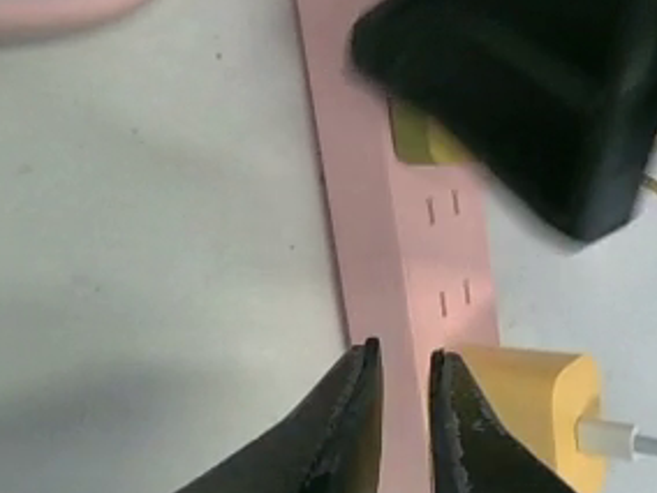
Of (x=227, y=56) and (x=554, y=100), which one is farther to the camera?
(x=227, y=56)

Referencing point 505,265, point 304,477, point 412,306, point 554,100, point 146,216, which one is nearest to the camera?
point 304,477

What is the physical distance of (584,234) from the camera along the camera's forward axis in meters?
0.15

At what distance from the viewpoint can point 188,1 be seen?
0.24 meters

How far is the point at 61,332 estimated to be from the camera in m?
0.22

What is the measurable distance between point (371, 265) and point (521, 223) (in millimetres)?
95

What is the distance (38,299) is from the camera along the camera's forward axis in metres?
0.22

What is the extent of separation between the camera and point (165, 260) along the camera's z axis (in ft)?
0.79

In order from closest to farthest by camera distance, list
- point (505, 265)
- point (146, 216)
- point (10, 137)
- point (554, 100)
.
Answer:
point (554, 100)
point (10, 137)
point (146, 216)
point (505, 265)

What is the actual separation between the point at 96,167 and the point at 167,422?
0.225ft

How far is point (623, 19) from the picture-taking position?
136 millimetres

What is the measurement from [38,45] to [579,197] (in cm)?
13.4

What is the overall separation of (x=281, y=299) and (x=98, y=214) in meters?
0.06

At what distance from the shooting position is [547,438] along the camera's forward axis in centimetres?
24.1

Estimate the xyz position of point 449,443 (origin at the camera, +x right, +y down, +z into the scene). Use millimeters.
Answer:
(14, 22, 101)

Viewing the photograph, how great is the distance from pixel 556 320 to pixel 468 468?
271 millimetres

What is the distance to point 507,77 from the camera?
0.17 meters

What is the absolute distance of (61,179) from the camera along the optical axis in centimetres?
22.3

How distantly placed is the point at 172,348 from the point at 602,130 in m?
0.14

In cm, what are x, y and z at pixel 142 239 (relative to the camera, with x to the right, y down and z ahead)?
(-4.6, -0.2, 23.6)

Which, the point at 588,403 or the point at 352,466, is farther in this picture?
the point at 588,403

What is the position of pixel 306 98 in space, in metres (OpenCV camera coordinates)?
(-0.006, -0.043, 0.268)

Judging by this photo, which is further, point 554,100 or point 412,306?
point 412,306
